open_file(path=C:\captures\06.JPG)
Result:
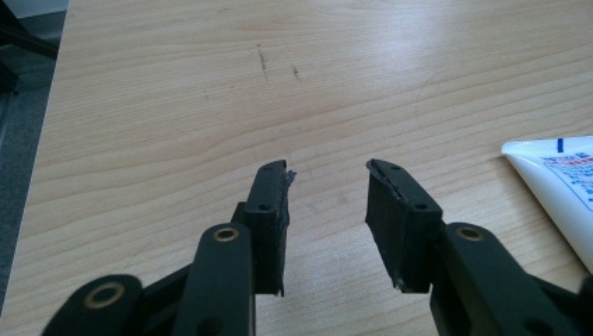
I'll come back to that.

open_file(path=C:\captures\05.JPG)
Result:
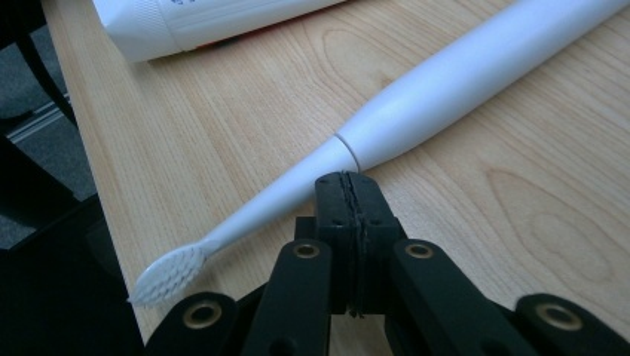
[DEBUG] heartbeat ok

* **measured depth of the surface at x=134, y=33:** 141 mm
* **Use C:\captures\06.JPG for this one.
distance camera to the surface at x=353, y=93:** 201 mm
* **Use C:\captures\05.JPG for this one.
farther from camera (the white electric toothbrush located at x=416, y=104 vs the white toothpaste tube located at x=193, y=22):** The white toothpaste tube
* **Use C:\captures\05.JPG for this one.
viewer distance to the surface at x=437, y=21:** 148 mm
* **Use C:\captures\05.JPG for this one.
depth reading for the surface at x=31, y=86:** 1122 mm
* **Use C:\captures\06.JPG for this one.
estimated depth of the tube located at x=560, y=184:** 142 mm
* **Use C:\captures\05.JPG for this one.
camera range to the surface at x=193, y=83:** 156 mm
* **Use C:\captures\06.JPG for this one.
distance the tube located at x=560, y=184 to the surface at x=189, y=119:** 203 mm
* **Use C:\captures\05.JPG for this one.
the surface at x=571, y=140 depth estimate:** 113 mm
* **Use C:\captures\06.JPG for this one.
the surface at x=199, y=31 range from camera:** 242 mm
